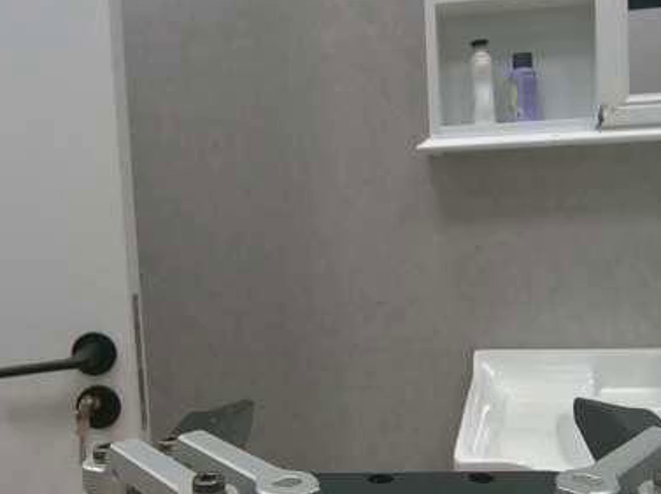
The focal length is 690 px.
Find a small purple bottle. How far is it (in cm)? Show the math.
Pixel: (523, 77)
Endpoints: (518, 53), (526, 119)
Apparent span = √((526 − 518)² + (119 − 53)²) = 66 px
Physical span ≈ 10.9 cm
Depth = focal length × physical span ÷ apparent span = 690 × 10.9 ÷ 66 = 114.0 cm
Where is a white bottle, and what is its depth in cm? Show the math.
Pixel: (479, 60)
Endpoints: (479, 39), (485, 123)
Apparent span = √((485 − 479)² + (123 − 39)²) = 84 px
Physical span ≈ 13.7 cm
Depth = focal length × physical span ÷ apparent span = 690 × 13.7 ÷ 84 = 112.5 cm
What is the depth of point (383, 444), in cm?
129.2
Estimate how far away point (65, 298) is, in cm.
76.6
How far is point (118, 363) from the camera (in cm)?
77.1
